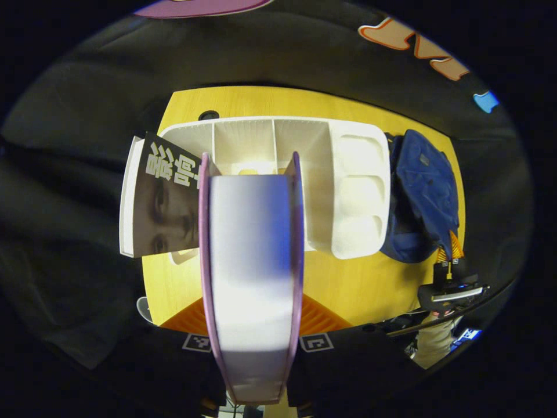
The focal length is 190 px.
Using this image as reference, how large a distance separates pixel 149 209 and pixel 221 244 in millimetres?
153

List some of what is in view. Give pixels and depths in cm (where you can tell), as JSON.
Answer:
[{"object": "sleeve", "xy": [438, 220]}, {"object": "black-covered book", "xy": [156, 197], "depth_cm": 17.8}, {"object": "purple-covered book", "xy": [250, 273], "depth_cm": 6.9}, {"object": "blue schoolbag", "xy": [427, 186]}, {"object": "white bookshelf", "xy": [360, 197], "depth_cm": 27.2}]

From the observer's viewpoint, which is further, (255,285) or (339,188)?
(339,188)

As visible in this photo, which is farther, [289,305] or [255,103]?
[255,103]

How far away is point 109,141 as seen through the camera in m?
0.334

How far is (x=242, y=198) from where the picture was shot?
0.074 metres

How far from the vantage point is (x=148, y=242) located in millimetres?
161

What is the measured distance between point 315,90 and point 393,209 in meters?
0.409

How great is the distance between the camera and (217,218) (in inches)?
2.77

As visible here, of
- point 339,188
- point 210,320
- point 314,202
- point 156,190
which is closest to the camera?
point 210,320

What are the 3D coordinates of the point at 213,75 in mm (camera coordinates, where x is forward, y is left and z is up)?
(306, 138, 355)

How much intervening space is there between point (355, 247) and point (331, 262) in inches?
6.27

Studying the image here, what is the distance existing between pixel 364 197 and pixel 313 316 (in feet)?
0.766

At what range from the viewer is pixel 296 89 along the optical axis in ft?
1.304

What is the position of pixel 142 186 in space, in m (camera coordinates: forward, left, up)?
(0.154, 0.140, 0.028)

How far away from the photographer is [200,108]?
36.1 centimetres

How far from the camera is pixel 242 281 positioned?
68mm

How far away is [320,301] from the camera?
0.406 metres
